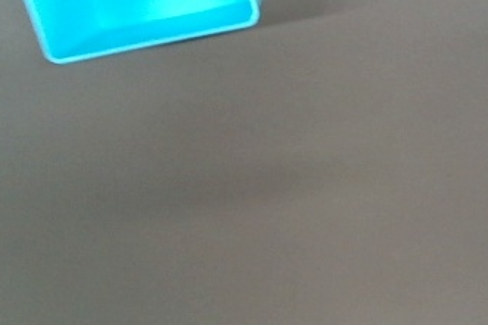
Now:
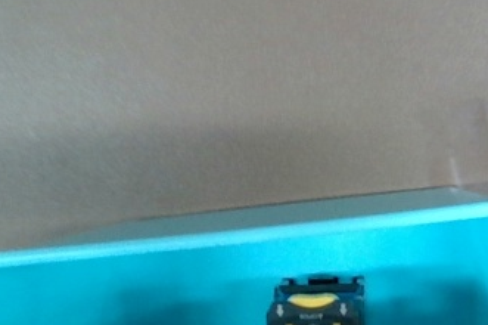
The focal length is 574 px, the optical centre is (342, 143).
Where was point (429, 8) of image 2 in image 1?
out of view
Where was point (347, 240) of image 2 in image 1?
out of view
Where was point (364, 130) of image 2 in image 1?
out of view
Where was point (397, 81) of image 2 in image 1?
out of view
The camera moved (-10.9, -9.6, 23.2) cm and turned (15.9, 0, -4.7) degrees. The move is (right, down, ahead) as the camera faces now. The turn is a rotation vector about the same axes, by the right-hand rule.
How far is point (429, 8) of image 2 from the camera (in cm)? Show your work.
Match in image 1: out of view, so can't triangulate
Depth by eye ≈ 19.5 cm
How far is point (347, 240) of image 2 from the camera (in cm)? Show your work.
Match in image 1: out of view, so can't triangulate
Depth by eye ≈ 19.8 cm
